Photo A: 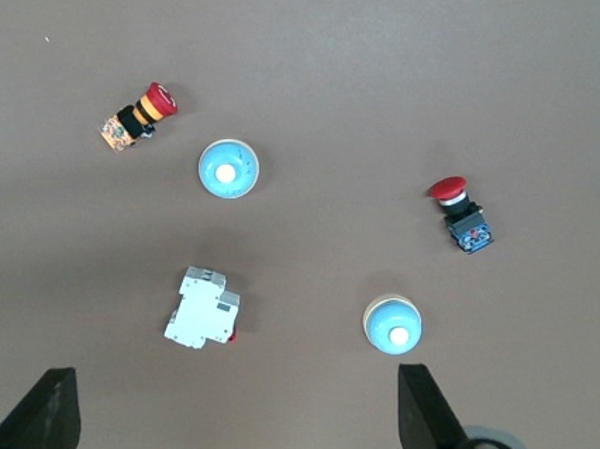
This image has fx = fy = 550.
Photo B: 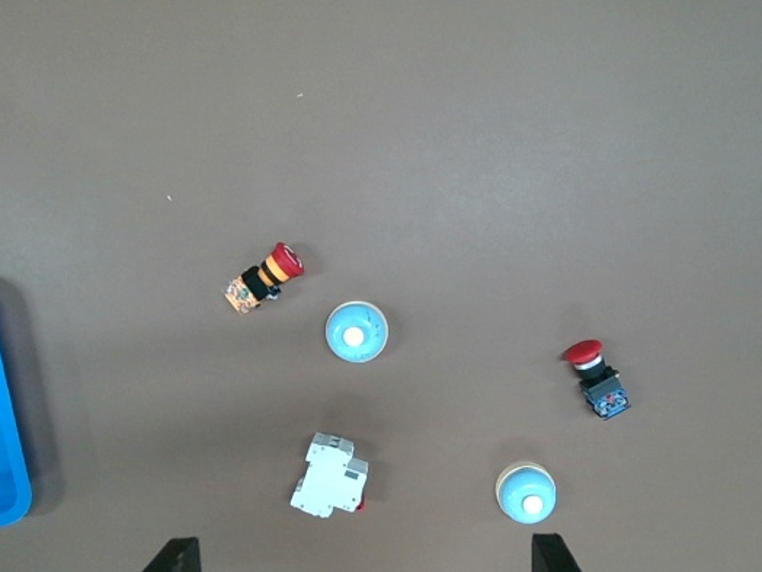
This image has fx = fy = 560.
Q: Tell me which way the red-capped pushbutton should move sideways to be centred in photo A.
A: Left.
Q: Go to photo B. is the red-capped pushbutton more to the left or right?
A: Right.
